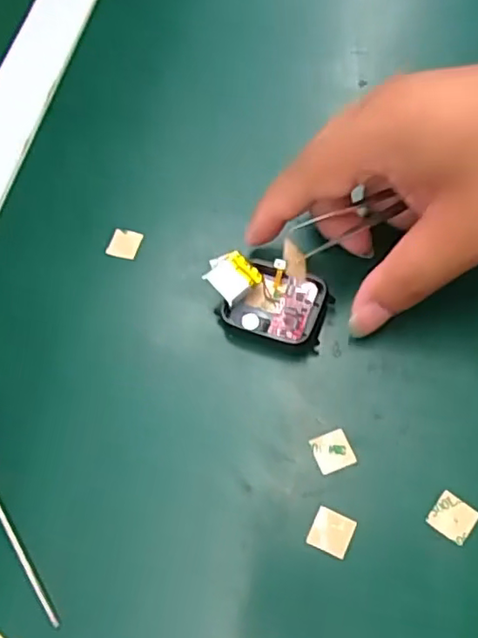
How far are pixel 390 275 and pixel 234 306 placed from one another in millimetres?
70

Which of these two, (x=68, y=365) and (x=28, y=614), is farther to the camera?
(x=68, y=365)

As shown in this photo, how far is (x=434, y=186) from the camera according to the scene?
0.754 feet

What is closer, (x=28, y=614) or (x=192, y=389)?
(x=28, y=614)

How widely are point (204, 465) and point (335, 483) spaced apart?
0.05 meters

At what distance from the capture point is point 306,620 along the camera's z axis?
22.3 cm

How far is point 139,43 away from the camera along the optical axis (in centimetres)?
37.1

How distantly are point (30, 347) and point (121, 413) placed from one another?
0.06 m

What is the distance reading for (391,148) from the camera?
0.751 ft

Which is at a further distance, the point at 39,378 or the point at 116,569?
the point at 39,378

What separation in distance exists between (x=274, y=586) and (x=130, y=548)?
58mm

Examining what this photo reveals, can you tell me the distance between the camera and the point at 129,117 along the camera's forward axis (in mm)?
353

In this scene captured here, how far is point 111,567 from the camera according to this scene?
0.24m

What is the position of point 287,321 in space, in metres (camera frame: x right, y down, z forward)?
(0.022, 0.001, 0.272)

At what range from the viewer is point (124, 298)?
0.29 m

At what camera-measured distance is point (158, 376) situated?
275mm

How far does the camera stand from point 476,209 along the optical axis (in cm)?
22.7

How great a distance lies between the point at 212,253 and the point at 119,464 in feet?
0.36

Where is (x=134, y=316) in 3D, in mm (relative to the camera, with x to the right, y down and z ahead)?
(-50, -1, 290)

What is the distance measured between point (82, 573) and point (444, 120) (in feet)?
0.72

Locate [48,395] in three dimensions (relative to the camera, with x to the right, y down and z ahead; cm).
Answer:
(-8.5, 3.4, 27.2)
